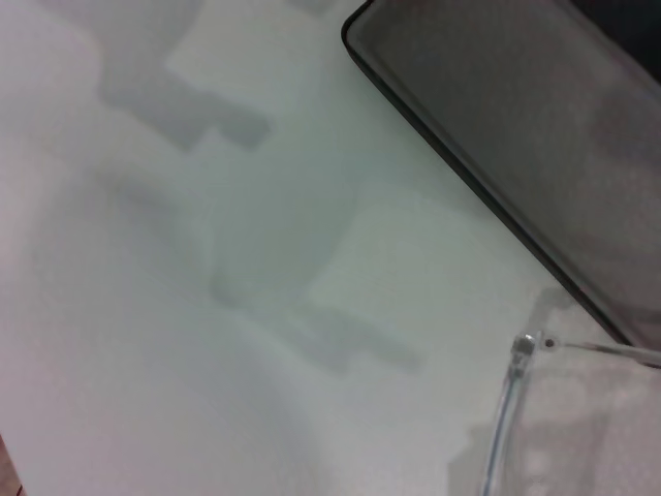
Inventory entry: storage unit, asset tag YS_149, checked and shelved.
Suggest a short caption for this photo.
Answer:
Dark flat object and clear item on a pale surface
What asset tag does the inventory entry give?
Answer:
YS_149
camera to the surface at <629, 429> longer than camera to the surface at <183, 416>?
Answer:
no
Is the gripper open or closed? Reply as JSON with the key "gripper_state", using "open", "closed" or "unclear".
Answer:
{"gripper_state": "unclear"}
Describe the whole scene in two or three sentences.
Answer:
A pale, smooth surface fills most of the view, with soft grey shadows falling across it. A dark, flat object with rounded corners and a black edge reaches in from the upper right. At the lower right is a clear, transparent item with shiny edges and a small joint at its corner.
